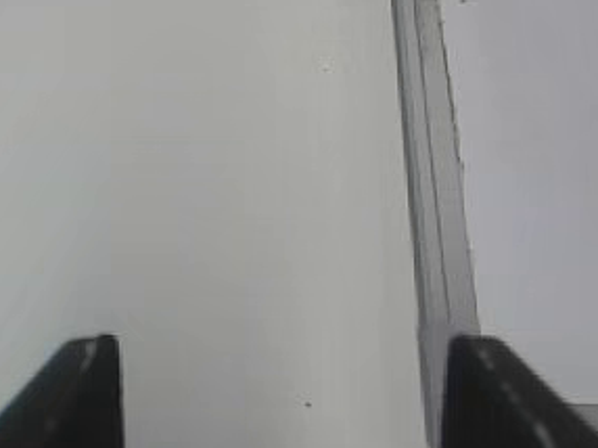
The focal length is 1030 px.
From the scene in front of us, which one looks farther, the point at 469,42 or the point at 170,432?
the point at 469,42

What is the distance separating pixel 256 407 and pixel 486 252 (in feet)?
0.345

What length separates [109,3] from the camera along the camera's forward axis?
473mm

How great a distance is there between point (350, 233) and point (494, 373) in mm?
298

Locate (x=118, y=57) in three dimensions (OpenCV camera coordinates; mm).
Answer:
(-81, -75, 455)

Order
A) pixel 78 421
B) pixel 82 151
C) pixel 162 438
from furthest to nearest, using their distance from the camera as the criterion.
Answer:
1. pixel 82 151
2. pixel 162 438
3. pixel 78 421

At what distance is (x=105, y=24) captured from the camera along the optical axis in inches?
18.38

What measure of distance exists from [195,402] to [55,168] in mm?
120

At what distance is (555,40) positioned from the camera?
452mm

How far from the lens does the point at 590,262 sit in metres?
0.394

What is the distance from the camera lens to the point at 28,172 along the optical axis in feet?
1.385

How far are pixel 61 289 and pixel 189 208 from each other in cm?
6.0

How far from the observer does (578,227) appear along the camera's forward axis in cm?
40.2

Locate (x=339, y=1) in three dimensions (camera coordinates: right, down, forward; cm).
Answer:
(1.9, -10.3, 47.1)

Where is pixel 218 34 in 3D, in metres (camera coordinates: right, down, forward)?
(-0.037, -0.086, 0.462)

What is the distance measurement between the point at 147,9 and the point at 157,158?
0.086m

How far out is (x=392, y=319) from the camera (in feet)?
1.263

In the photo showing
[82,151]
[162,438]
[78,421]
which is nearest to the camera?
[78,421]

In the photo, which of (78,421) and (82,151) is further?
(82,151)

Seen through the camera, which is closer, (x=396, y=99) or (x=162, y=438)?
(x=162, y=438)

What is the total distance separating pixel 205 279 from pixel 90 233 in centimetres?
5.1

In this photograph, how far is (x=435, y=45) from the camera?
0.453 metres

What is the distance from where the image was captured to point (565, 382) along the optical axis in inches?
14.52
